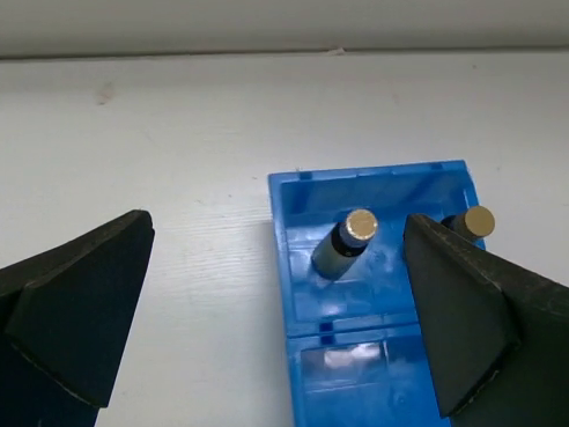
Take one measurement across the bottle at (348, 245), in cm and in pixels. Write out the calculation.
Physical span ~ 3.4 cm
Endpoints: (331, 230), (359, 255)
Span in the image = sqrt((359 - 331)**2 + (255 - 230)**2) = 38 px
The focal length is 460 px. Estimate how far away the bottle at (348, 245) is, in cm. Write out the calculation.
Distance from the camera = focal length * physical span / span in the image = 460 * 3.4 / 38 = 41.2 cm
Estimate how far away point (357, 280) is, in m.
0.520
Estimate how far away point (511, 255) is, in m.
0.550
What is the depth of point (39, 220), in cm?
51.5
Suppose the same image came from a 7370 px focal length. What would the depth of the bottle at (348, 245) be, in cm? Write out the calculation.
Distance from the camera = focal length * physical span / span in the image = 7370 * 3.4 / 38 = 659.4 cm
